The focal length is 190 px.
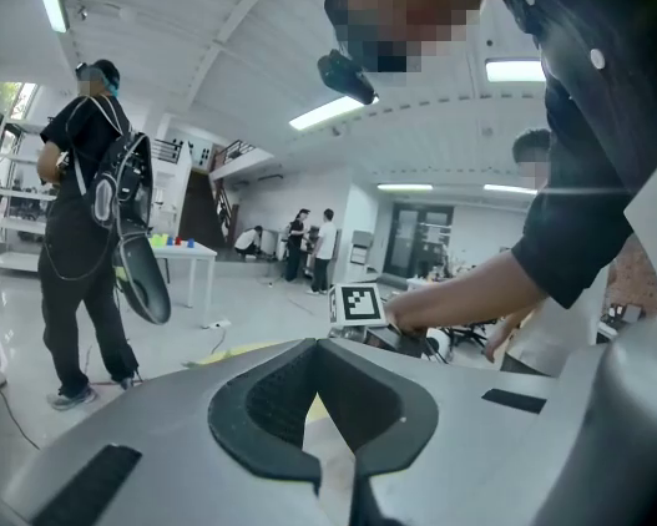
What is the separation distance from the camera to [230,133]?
2532 mm

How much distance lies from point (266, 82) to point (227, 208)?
177.34 inches

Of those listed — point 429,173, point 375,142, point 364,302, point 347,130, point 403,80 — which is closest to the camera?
point 364,302

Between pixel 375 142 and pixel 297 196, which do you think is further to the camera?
pixel 297 196

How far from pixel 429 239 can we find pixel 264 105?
15.985ft

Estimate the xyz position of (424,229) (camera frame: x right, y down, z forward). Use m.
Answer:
(2.666, -0.877, 4.925)

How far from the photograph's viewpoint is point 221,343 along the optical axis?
143.2 cm

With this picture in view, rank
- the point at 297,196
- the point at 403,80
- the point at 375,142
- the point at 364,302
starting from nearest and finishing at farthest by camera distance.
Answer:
the point at 364,302
the point at 403,80
the point at 375,142
the point at 297,196

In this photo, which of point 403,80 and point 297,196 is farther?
point 297,196

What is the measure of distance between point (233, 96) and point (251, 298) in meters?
2.909

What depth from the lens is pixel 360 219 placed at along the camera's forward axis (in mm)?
4320

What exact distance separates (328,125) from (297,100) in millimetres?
681

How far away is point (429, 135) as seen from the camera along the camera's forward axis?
2255 mm

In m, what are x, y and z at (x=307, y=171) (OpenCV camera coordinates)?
(-0.510, -2.310, 4.389)

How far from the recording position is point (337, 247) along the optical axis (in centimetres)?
393.9

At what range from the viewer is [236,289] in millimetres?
2691

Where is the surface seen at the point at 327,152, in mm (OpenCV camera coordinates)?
(5, -2224, 3433)

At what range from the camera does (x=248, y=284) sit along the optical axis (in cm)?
303.8

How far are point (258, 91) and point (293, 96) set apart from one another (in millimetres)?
472

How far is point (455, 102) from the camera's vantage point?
4.818ft

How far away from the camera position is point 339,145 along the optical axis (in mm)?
3068

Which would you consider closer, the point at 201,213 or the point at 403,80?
the point at 403,80

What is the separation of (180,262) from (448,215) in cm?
613.0
